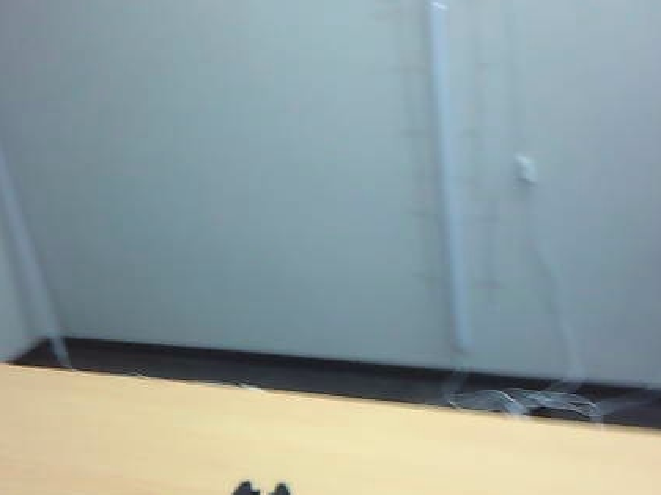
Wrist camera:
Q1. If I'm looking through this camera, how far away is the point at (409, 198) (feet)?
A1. I'd say 6.8 ft.

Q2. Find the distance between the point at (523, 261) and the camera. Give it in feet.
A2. Around 6.6 ft.

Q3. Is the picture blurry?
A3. Yes, it is blurry.

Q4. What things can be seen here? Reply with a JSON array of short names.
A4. ["pale wall", "light wooden surface", "vertical white strip on the wall", "small white wall fitting", "tangled cables", "dark strip along the bottom of the wall", "black gripper tips"]

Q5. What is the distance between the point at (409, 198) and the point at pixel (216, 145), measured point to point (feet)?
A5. My estimate is 2.1 ft.

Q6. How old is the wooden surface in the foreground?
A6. Can't tell from a photo.

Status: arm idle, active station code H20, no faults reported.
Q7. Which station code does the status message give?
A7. H20

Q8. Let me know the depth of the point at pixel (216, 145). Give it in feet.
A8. About 7.3 ft from the camera.

